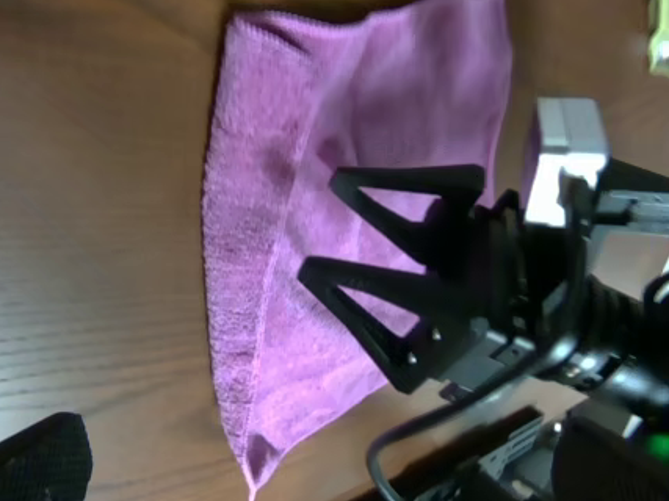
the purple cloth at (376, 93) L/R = right
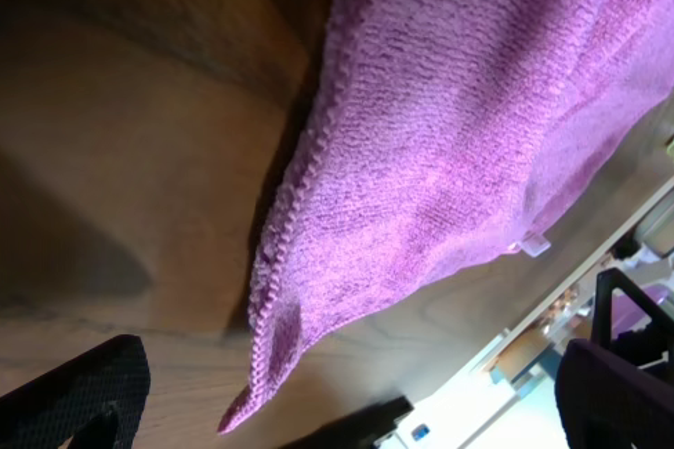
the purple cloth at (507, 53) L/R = right
